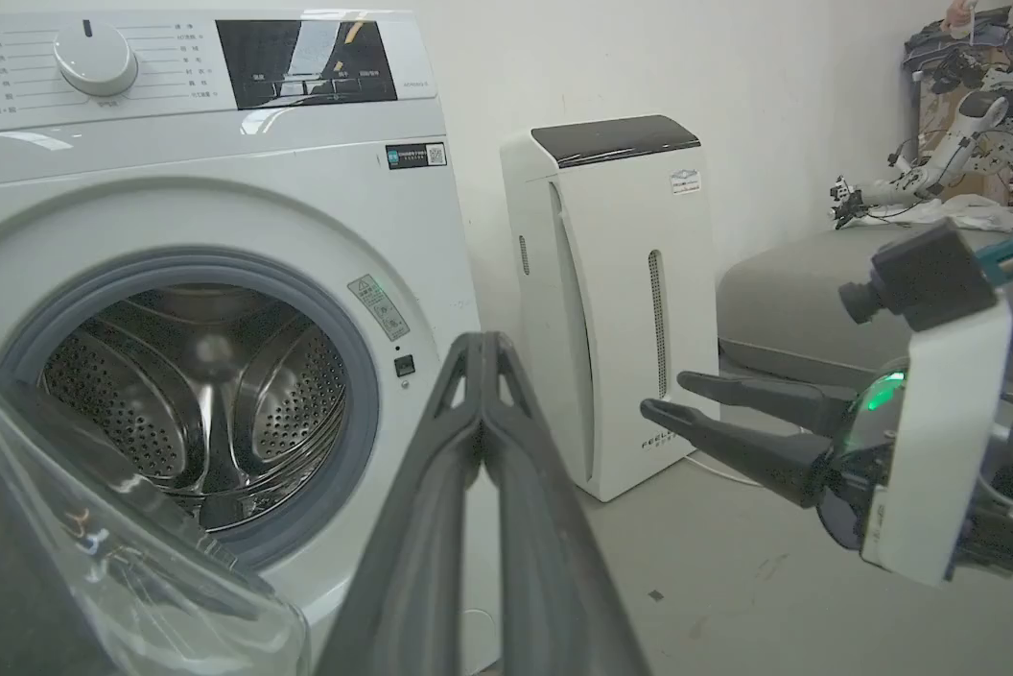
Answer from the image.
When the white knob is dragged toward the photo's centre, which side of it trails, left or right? Left
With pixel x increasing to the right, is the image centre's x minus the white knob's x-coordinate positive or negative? Positive
